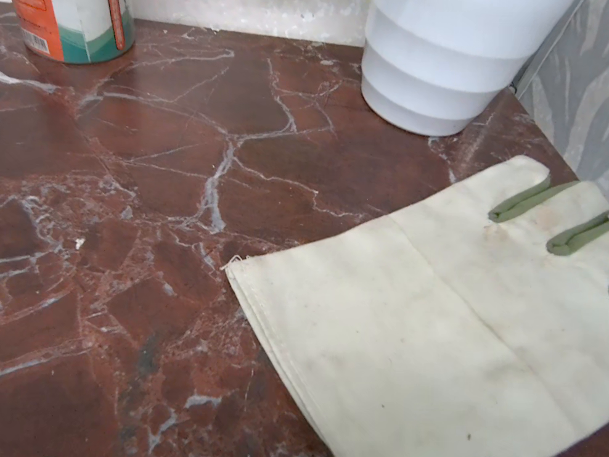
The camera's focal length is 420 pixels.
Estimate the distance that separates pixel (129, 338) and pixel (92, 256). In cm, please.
It's about 4.9 cm.
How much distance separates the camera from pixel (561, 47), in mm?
Maybe 438 mm.
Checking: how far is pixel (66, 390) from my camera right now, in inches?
Approximately 6.1 in.
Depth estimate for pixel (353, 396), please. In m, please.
I'd say 0.177 m.
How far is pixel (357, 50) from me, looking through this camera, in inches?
15.6 in or so.
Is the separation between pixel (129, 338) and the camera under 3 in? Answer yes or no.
No.
